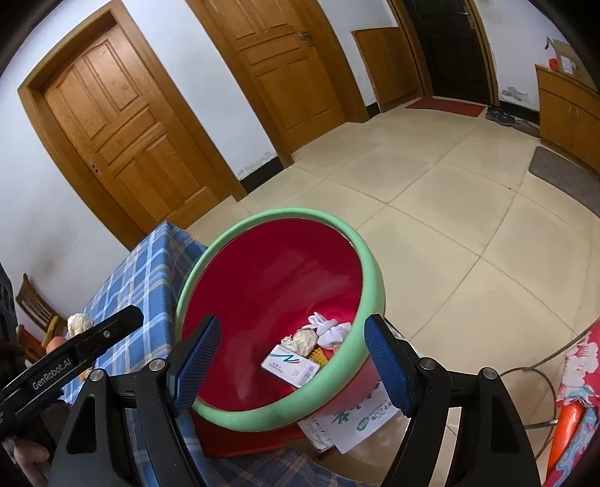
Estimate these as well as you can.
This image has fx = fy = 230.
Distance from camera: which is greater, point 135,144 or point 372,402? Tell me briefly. Point 135,144 lies farther out.
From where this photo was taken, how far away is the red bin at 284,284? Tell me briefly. Roughly 36.5 centimetres from the viewpoint.
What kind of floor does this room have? Shiny beige tiles
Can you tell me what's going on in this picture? A black gripper is held over a round container with a green rim and a red inside, which has a small white box and some crumpled items in it. Beside it is a table draped in a blue checked cloth. Behind are white walls, wooden doors, a dark door with a red mat and a wooden cabinet.
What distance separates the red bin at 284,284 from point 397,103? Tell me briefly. 242.3 centimetres
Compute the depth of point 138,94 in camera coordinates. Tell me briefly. Looks like 104.9 centimetres.
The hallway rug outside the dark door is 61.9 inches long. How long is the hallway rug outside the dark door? 61.9 inches
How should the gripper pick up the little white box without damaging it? Grip its sides gently, without crushing it
